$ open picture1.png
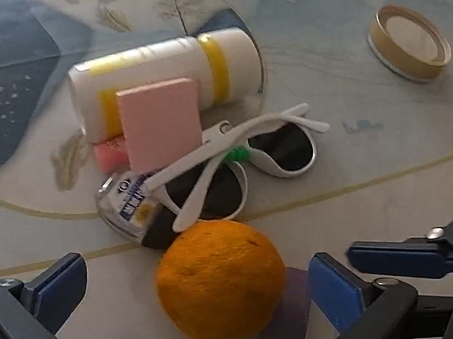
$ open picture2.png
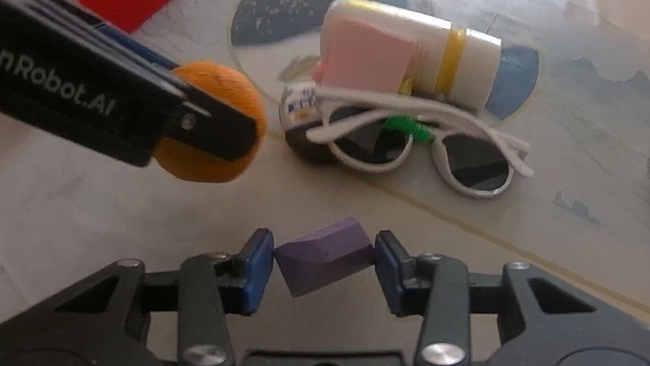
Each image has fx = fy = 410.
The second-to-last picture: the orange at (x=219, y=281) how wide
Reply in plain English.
The estimated width of the orange at (x=219, y=281) is 52 mm.
